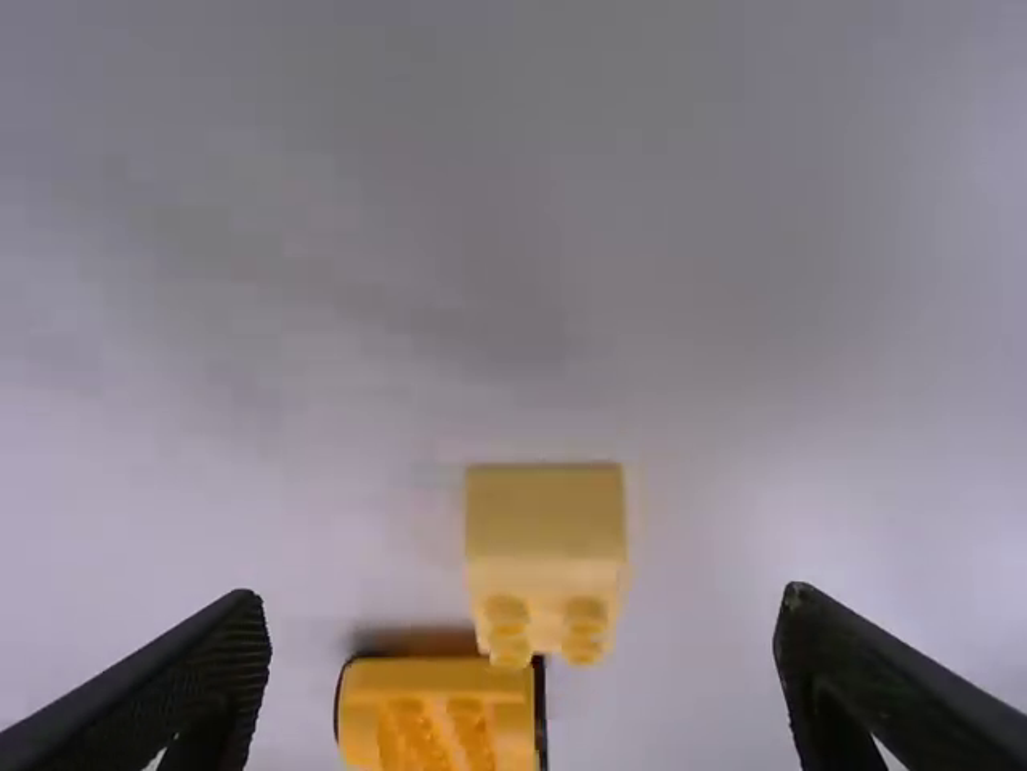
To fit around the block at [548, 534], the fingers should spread 3 cm.
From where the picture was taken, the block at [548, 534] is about 12 cm away.
